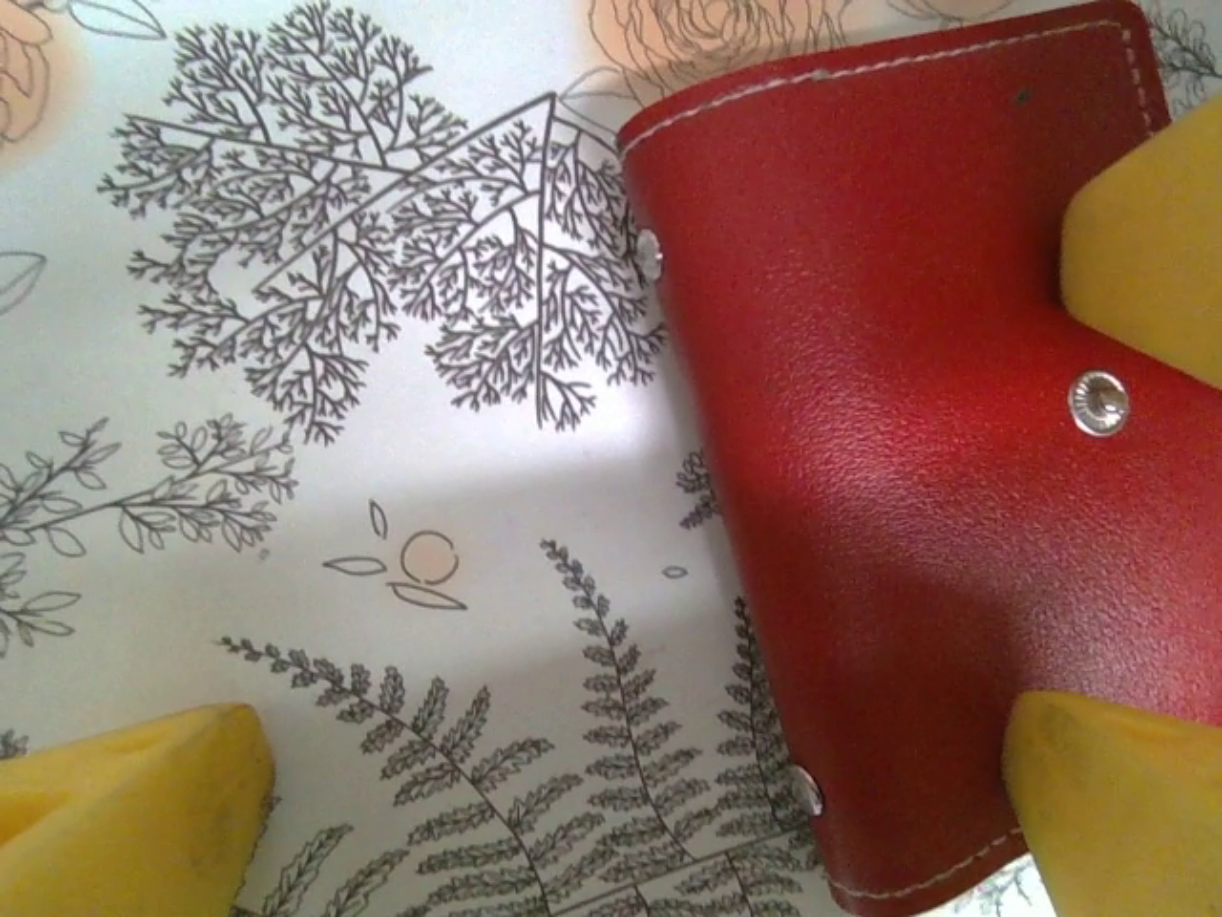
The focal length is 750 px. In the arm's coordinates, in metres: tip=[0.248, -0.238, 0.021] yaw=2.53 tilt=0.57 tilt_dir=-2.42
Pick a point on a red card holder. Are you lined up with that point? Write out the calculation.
Red card holder: at (948, 553)
Where the gripper would land: (622, 716)
Offset right in the picture: about 0.038 m
Offset up in the picture: about 0.022 m
Picture right, in the arm's axes = (cos(yaw), sin(yaw)) = (cos(2.53), sin(2.53)) = (-0.819, 0.574)
Picture up, in the arm's axes = (-sin(yaw), cos(yaw)) = (-0.574, -0.819)
Move = offset right * picture right + offset up * picture up = 0.038 * (-0.819, 0.574) + 0.022 * (-0.574, -0.819) = (-0.044, 0.004) m
Goal = tip + move = (0.248, -0.238) + (-0.044, 0.004) = (0.204, -0.234) m
Length of the move = sqrt((-0.044)^2 + 0.004^2) = 0.044 m
Lined up (within 0.02 m)? 0.044 >= 0.02, so no
